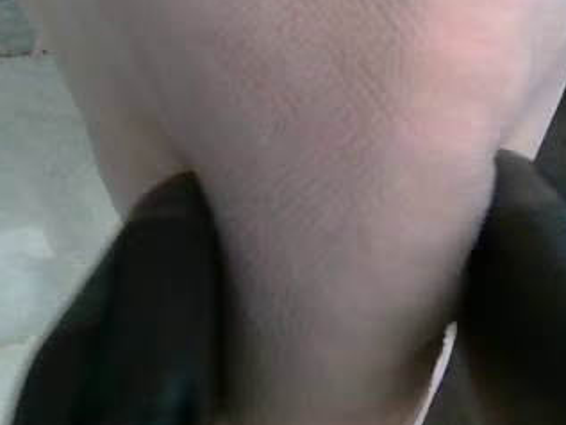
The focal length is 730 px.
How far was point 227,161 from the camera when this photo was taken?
71 mm

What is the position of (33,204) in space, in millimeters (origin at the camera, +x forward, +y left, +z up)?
(645, 229, 7)

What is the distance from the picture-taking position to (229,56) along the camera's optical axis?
66 mm

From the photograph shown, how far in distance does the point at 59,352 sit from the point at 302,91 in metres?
0.031

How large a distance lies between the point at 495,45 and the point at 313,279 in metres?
0.028

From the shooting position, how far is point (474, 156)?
69mm

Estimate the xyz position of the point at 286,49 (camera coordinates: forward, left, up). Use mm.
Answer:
(65, 0, 15)

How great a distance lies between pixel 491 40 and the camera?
6.7 centimetres

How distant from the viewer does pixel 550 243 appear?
66 millimetres

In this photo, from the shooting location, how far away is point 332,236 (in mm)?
70

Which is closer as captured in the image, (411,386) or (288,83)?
(288,83)

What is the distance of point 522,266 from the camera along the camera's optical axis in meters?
0.067

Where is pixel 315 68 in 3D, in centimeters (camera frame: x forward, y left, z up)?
(6.5, -0.3, 1.3)

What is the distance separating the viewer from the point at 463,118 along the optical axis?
0.067 m

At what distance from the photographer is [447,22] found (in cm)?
6.4

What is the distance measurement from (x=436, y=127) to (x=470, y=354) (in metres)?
0.026
